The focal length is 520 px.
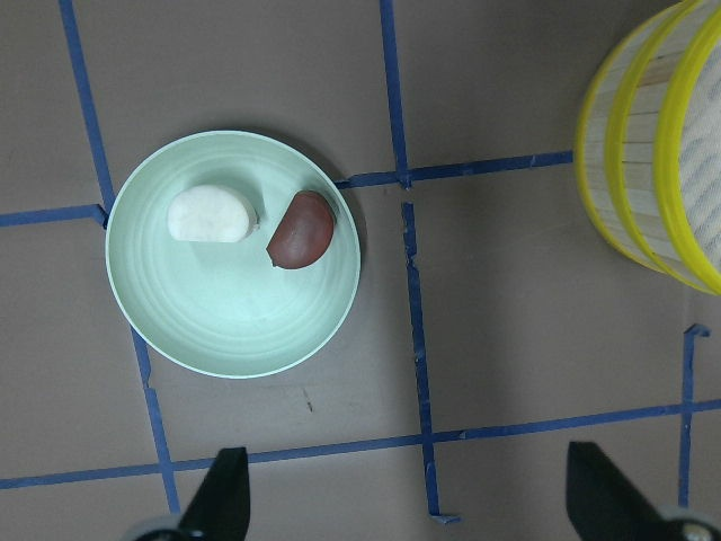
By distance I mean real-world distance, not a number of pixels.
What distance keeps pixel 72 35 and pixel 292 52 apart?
0.168 metres

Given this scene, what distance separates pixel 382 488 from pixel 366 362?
0.418ft

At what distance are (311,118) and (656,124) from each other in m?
0.244

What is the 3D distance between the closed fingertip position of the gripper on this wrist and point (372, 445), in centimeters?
33.7

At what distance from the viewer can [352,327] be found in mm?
456

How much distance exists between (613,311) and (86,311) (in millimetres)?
457

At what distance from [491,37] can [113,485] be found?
51.0 cm

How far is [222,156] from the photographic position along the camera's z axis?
0.410 metres

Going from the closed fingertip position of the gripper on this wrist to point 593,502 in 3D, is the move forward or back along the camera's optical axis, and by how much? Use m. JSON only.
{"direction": "back", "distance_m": 0.030}

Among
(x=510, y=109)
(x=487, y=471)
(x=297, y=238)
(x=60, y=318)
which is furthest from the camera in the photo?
(x=487, y=471)

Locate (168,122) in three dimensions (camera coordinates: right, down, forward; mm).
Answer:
(-155, -119, 415)

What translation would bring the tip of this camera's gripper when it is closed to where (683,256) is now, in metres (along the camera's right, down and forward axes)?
(0.195, -0.068, 0.178)

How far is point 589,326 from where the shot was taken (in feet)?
1.513

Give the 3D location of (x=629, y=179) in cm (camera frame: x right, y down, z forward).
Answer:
(18.3, -6.4, 36.0)

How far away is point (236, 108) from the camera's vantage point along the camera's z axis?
414mm

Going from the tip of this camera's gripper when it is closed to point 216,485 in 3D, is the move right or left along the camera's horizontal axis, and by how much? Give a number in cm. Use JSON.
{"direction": "left", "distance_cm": 4.7}

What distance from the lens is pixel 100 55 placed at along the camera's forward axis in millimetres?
402

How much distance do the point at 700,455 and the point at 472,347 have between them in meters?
0.248

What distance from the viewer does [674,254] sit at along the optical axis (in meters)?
0.346

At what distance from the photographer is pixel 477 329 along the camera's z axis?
459mm

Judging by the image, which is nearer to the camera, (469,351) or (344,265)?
(344,265)

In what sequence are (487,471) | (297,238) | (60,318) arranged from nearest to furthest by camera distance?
(297,238), (60,318), (487,471)

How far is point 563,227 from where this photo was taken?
441 mm

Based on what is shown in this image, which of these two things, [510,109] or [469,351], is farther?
[469,351]

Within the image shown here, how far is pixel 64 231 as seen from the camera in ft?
1.416

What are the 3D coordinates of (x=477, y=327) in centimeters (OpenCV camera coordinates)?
(10.0, 4.8, 45.9)

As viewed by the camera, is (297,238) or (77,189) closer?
(297,238)
